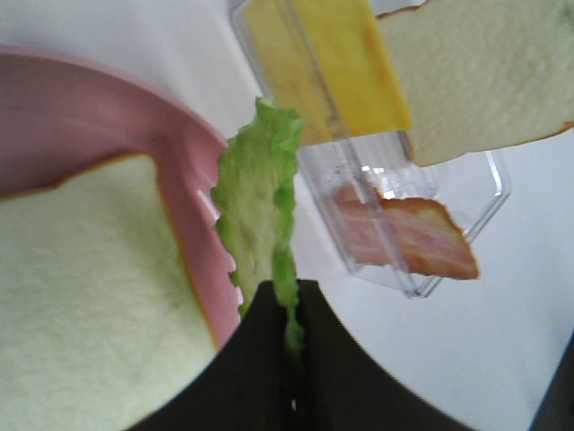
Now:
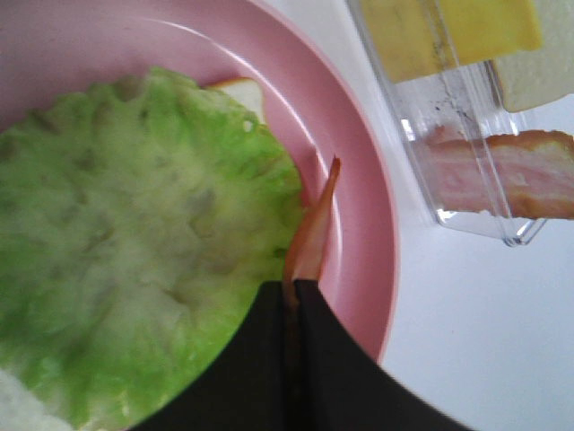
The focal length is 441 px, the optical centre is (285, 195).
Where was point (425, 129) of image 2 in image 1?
[330, 189]
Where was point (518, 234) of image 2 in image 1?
[418, 288]
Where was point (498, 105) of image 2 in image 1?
[409, 159]
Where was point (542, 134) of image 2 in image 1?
[421, 201]
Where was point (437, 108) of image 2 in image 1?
[336, 171]
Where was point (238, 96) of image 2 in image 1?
[129, 173]
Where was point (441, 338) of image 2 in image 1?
hidden
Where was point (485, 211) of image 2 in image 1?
[388, 265]
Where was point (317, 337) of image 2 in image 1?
on the gripper
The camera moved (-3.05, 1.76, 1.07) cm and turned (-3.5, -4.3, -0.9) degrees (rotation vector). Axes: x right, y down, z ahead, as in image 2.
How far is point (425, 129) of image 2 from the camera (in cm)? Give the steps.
In image 1: (330, 189)
Lens distortion: small
With the camera's turn undone = (330, 189) rotated by (3.5, 4.3, 0.9) degrees = (364, 163)
Disparity in x = 364 - 425 = -61 px
Pixels from centre = 364 - 285 = 79 px
Depth = (focal length × move right - pixels from centre × move ahead) / disparity = (441 × (-3.05) - 79 × 1.07) / (-61) = (-1345.05 - 84.53) / (-61) = -1429.58 / (-61) = 23.4 cm
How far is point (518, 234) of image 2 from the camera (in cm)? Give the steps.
In image 1: (418, 288)
Lens distortion: small
With the camera's turn undone = (418, 288) rotated by (3.5, 4.3, 0.9) degrees = (452, 265)
Disparity in x = 452 - 518 = -66 px
Pixels from centre = 452 - 285 = 167 px
Depth = (focal length × move right - pixels from centre × move ahead) / disparity = (441 × (-3.05) - 167 × 1.07) / (-66) = (-1345.05 - 178.69) / (-66) = -1523.74 / (-66) = 23.1 cm
